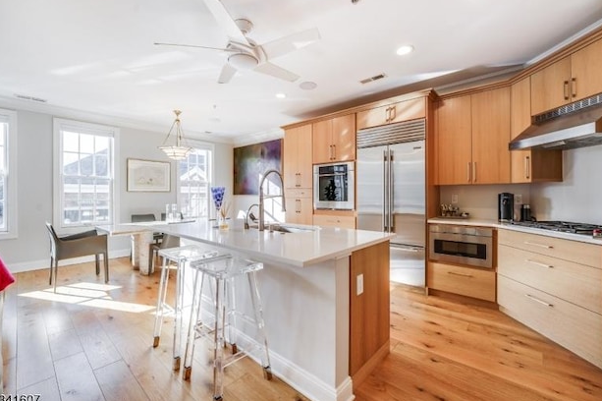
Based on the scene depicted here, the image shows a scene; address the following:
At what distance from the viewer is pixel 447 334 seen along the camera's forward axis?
2.34 metres

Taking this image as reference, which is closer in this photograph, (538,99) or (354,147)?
(538,99)

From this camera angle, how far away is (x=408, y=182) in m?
3.31

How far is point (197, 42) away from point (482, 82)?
10.8ft

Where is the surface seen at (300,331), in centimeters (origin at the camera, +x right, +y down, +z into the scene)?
(-1, 84, 171)

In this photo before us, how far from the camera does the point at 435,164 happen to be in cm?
335

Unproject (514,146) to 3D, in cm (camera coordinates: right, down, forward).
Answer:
(209, -53, 260)

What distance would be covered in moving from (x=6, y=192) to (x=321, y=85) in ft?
16.3

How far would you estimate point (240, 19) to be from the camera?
2.08 metres

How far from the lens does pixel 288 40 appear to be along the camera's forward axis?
6.08ft

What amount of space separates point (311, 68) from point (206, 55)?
1.11 metres

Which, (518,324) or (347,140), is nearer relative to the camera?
(518,324)

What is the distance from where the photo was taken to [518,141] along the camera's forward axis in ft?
8.41

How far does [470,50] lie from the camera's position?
2.59 m

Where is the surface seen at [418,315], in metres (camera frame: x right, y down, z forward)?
(1.20, 1.17, 2.71)

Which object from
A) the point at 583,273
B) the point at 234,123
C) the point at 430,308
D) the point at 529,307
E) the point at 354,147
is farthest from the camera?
the point at 234,123

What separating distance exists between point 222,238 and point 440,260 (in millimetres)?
2602

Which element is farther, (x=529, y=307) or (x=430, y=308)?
(x=430, y=308)

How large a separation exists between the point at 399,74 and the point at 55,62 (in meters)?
3.80

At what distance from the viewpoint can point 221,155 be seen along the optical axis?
267 inches

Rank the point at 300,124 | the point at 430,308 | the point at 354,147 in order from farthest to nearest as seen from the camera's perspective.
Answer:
the point at 300,124
the point at 354,147
the point at 430,308

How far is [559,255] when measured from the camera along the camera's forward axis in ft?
7.08

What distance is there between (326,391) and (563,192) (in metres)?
3.03
